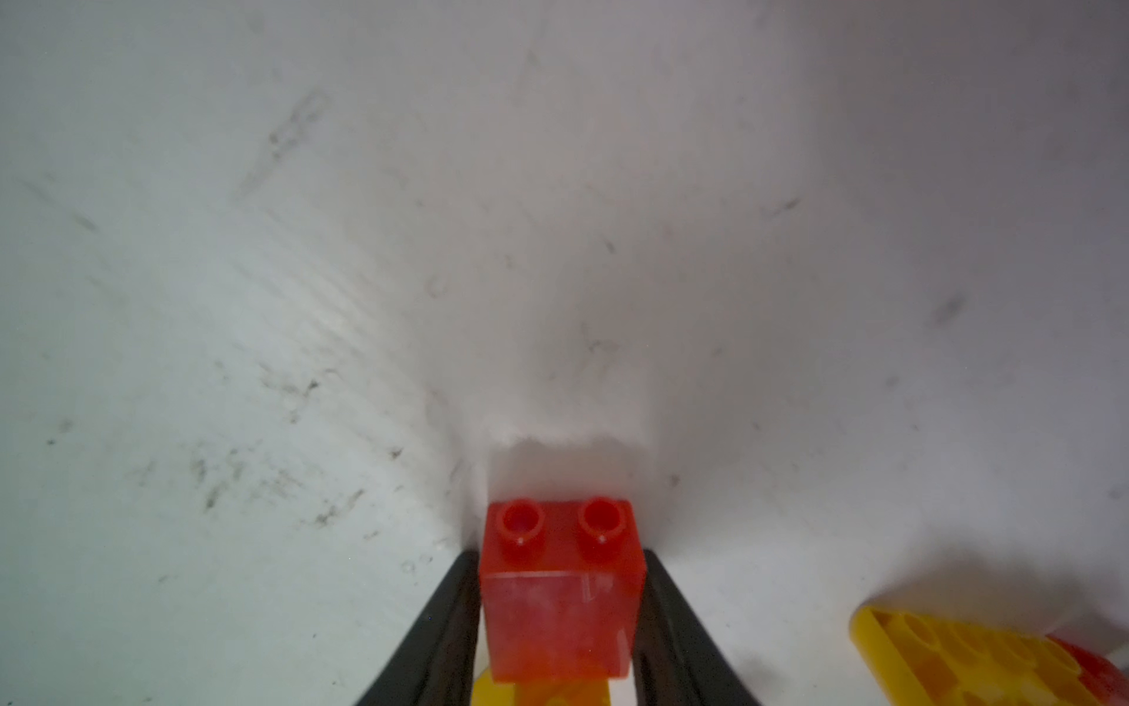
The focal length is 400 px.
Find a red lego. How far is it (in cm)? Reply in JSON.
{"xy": [562, 569], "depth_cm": 7.5}
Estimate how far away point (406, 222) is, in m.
0.060
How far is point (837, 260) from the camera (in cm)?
6.5
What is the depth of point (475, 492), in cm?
8.6
